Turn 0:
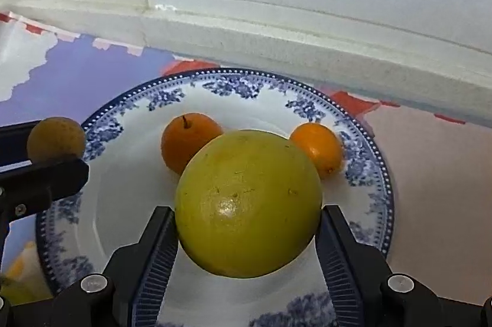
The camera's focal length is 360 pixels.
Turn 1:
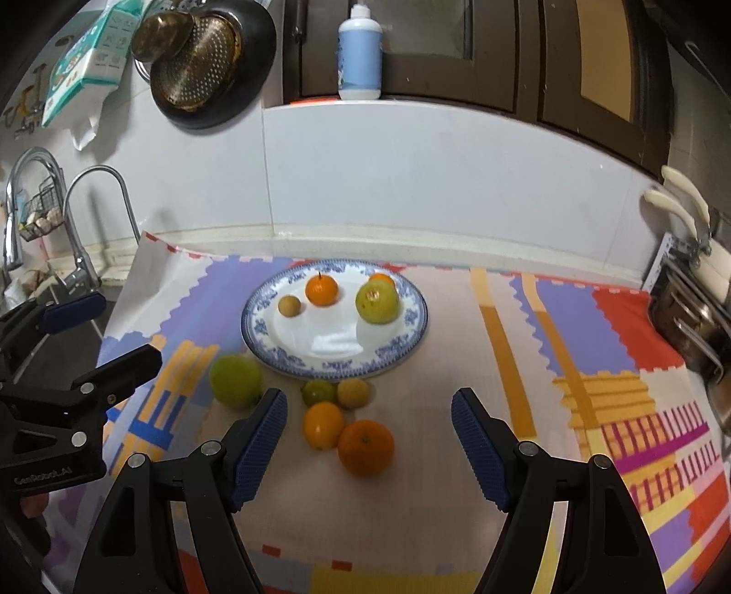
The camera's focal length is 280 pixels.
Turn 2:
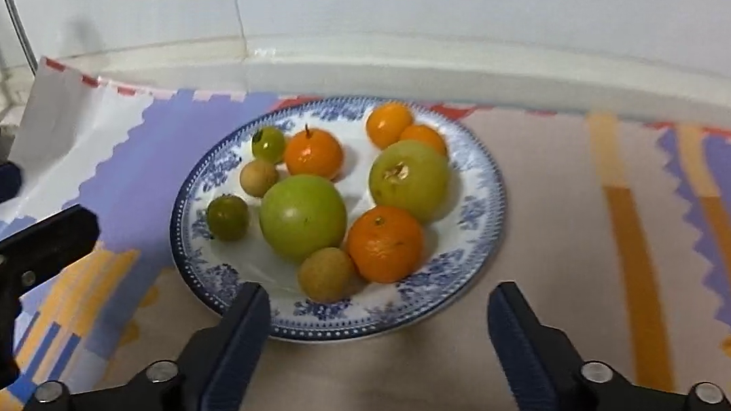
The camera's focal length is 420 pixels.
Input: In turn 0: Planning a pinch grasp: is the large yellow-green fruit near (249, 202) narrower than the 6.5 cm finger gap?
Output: yep
